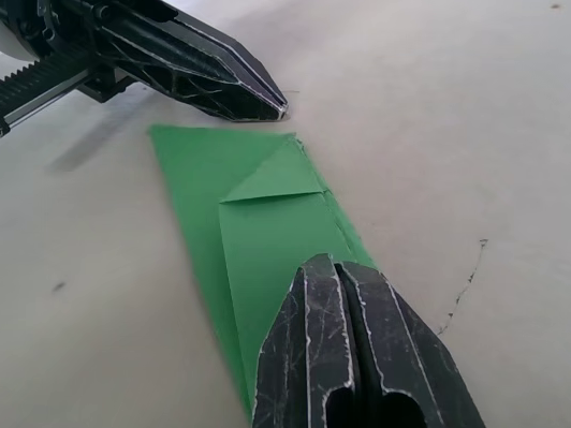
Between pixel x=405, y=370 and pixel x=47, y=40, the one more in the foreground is pixel x=405, y=370.
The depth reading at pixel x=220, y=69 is 14.6cm.
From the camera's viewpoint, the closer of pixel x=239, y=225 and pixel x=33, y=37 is pixel x=239, y=225.
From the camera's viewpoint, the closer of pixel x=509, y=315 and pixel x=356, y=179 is pixel x=509, y=315.
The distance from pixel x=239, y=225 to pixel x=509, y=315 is 7.4cm.
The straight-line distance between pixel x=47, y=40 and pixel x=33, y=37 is 0.5cm.
